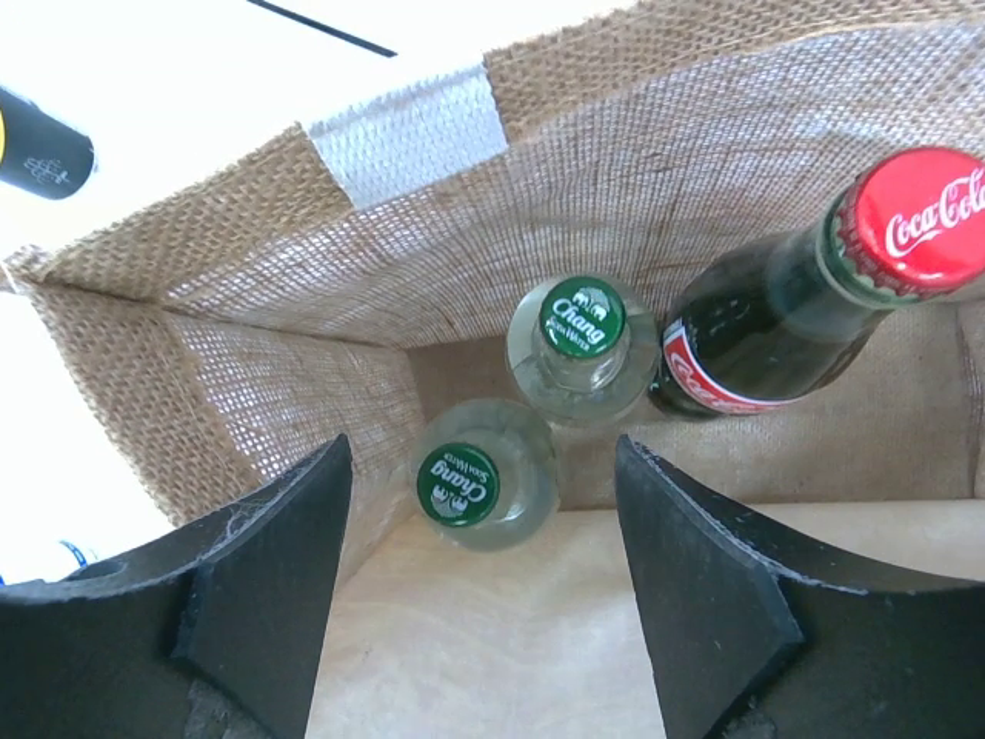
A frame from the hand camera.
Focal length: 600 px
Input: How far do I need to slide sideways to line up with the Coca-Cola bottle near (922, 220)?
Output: right 0.078 m
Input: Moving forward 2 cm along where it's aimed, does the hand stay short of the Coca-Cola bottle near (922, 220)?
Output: no
